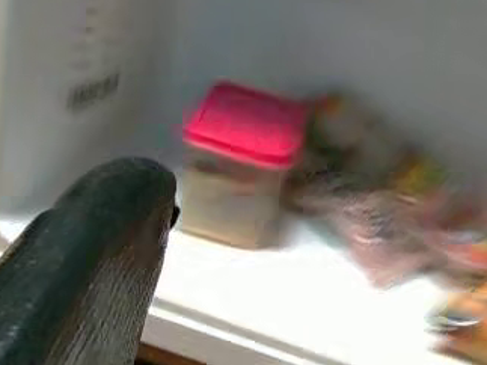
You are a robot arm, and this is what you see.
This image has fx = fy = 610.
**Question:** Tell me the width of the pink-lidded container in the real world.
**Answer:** 56 mm.

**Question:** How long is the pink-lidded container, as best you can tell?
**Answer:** 99 mm.

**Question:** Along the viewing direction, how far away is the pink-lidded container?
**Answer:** 349 mm.

